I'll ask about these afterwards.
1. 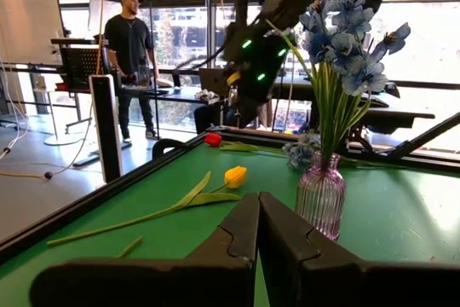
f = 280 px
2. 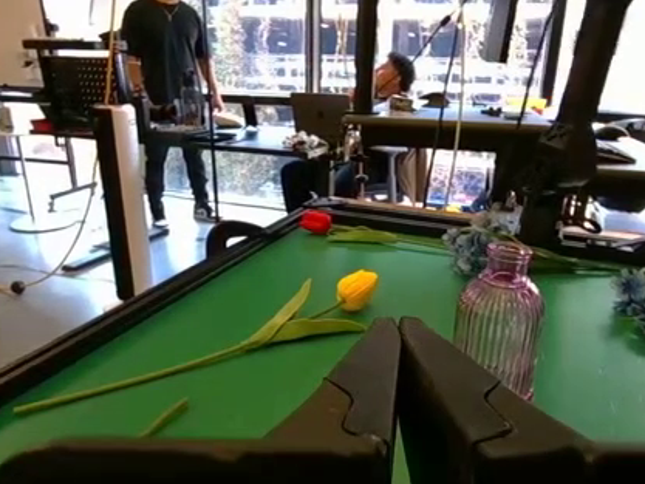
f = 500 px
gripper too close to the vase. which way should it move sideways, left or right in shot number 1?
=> left
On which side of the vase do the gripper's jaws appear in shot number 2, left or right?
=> left
